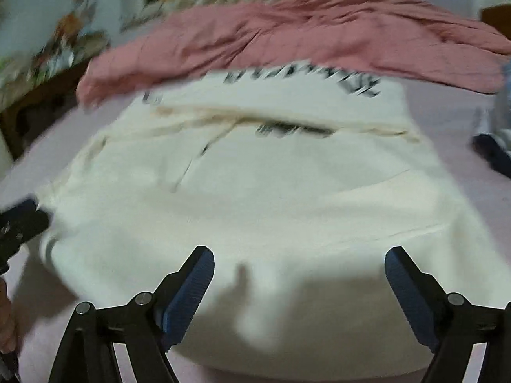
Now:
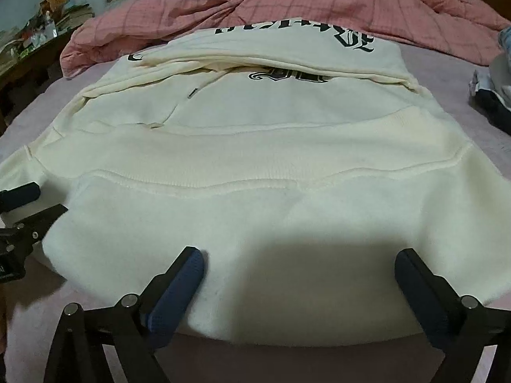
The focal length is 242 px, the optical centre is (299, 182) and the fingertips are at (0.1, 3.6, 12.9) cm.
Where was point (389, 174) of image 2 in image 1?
[379, 241]
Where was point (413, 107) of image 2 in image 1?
[409, 170]
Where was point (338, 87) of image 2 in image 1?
[341, 143]
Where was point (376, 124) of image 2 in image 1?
[372, 191]
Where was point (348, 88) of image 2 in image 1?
[350, 143]
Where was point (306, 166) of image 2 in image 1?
[304, 236]
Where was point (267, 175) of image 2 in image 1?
[268, 244]
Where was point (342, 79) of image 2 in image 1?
[345, 134]
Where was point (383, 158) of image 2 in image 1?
[375, 226]
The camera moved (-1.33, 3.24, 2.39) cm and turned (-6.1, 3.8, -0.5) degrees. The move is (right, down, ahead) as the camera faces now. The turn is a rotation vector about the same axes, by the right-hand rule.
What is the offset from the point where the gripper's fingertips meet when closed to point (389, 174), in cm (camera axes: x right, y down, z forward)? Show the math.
Match in image 1: (379, 241)
Lens distortion: too large to triangulate
Depth by eye ≈ 14.5 cm
Right of the camera ≈ 5.6 cm
Down from the camera ≈ -0.5 cm
Offset = (right, down, depth) − fingertips = (5.6, -0.5, 14.5) − (0.1, 3.6, 12.9) = (5.5, -4.1, 1.6) cm
Would the fingertips close on that exact spot? no
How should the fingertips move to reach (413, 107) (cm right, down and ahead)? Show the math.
Match in image 1: (409, 170)
Lens distortion: too large to triangulate
Depth by eye ≈ 18.3 cm
Right of the camera ≈ 9.7 cm
Down from the camera ≈ -6.4 cm
Offset = (right, down, depth) − fingertips = (9.7, -6.4, 18.3) − (0.1, 3.6, 12.9) = (9.6, -10.0, 5.4) cm
Would the fingertips close on that exact spot? no
